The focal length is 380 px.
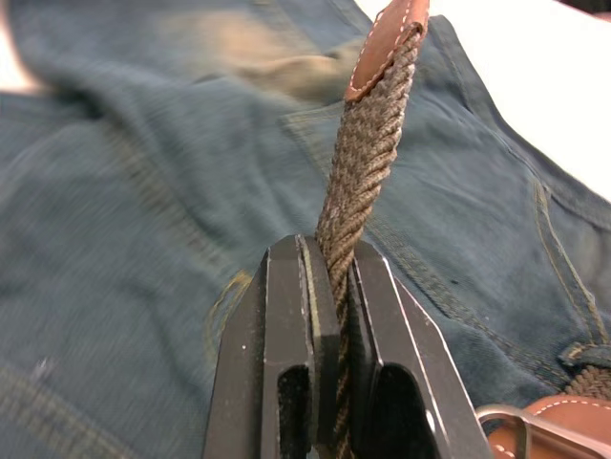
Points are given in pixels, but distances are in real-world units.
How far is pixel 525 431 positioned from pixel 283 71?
24.3 cm

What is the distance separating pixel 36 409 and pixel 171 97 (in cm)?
16.0

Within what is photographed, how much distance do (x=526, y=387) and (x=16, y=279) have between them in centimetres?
22.1

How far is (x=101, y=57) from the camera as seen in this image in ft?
0.785

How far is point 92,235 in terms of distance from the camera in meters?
0.167

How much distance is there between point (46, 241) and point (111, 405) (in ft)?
0.252

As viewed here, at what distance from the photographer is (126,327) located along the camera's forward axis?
0.489 feet

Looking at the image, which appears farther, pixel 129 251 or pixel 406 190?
pixel 406 190

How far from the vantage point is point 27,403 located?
12.8 cm

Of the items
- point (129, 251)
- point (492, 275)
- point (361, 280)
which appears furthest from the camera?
point (492, 275)

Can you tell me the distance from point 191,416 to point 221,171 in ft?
0.388

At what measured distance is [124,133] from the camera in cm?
20.1

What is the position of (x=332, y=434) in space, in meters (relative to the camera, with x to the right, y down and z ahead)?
(0.005, 0.037, 0.065)

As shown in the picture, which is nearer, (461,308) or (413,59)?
(413,59)

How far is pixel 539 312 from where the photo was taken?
7.64 inches

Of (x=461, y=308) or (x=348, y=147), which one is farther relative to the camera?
(x=461, y=308)

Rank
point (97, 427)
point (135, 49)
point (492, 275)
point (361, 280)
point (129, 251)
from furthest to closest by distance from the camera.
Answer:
point (135, 49) > point (492, 275) > point (129, 251) > point (97, 427) > point (361, 280)

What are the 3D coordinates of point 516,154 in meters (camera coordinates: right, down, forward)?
(0.161, -0.054, 0.282)

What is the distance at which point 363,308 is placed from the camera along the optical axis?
0.065 m

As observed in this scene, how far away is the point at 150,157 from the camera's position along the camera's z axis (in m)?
0.195

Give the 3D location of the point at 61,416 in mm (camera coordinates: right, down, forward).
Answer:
(-84, 66, 128)

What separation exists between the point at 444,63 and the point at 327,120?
12.9cm

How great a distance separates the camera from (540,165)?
0.914ft
